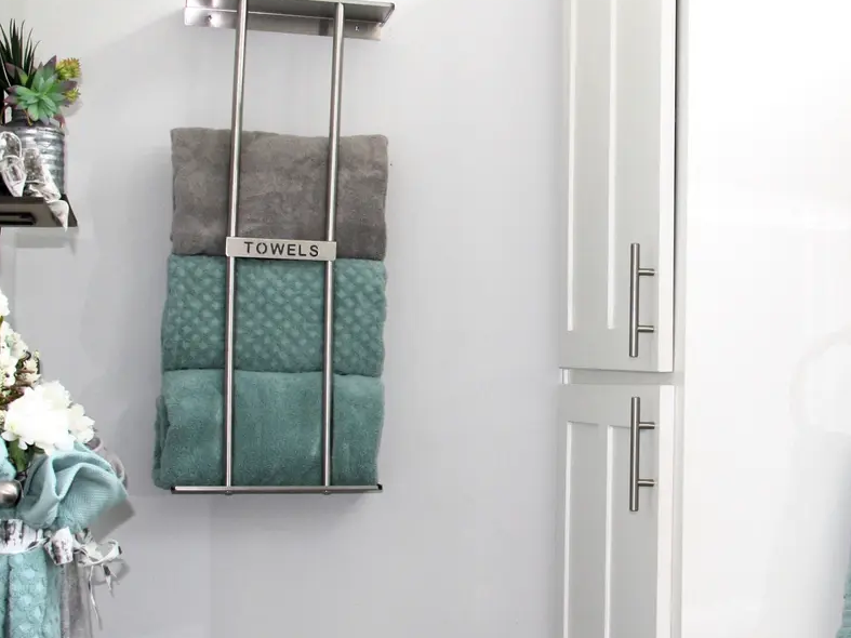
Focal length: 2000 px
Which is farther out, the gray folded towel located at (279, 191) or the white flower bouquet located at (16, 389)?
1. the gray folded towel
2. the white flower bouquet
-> 1. the gray folded towel
